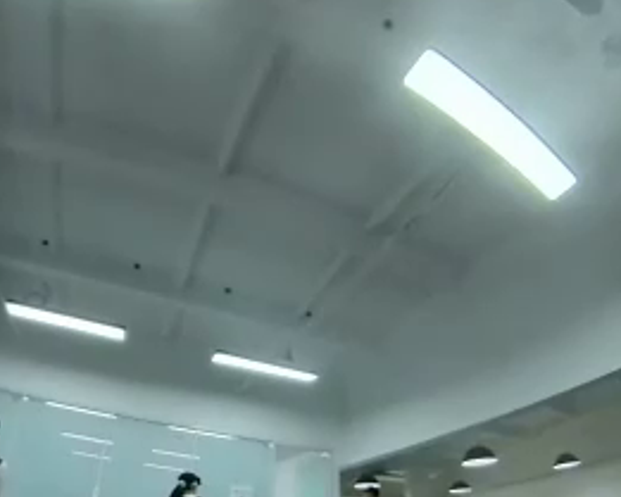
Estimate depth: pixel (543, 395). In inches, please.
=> About 106.1 inches
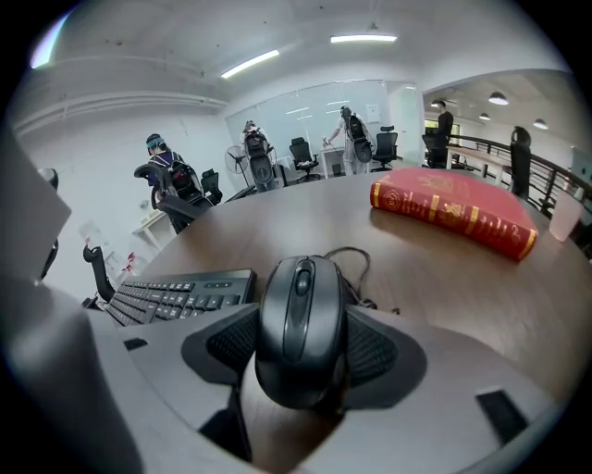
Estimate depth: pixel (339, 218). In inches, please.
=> About 9.7 inches
